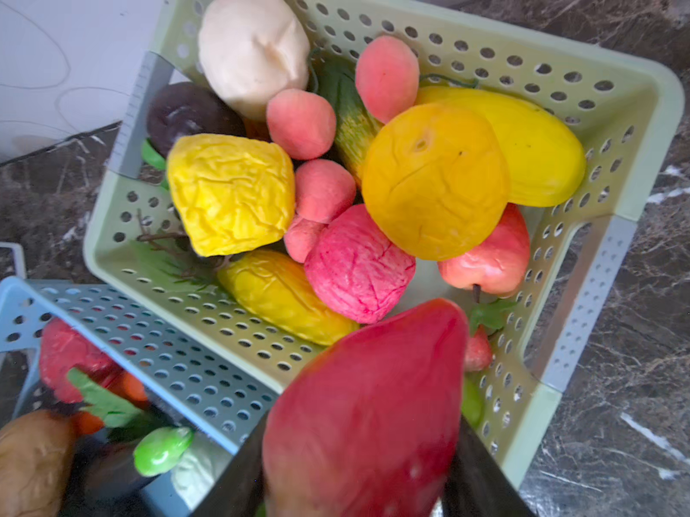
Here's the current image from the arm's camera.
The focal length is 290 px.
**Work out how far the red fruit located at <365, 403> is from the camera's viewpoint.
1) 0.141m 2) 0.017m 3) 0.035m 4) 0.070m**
4

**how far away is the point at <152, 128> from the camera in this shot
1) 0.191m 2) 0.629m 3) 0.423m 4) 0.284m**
1

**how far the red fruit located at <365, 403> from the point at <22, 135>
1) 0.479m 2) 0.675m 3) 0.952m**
1

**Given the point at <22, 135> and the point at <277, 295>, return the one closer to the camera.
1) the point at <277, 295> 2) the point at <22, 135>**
1

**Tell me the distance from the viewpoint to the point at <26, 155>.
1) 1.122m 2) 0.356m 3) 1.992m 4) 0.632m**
2

